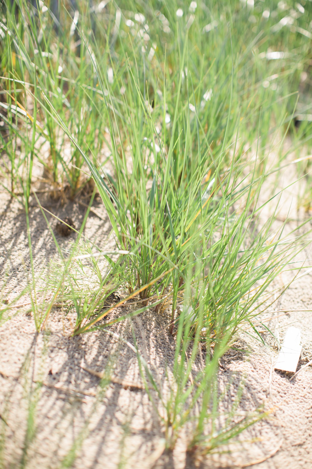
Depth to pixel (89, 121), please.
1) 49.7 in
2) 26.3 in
2

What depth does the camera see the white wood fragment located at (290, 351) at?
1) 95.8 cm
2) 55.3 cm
2

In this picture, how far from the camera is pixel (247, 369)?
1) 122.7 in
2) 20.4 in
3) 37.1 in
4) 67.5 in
2

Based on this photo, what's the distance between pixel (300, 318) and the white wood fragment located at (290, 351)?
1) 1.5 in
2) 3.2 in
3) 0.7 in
2

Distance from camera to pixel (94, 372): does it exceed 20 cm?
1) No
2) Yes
2

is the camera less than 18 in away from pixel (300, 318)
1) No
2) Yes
1

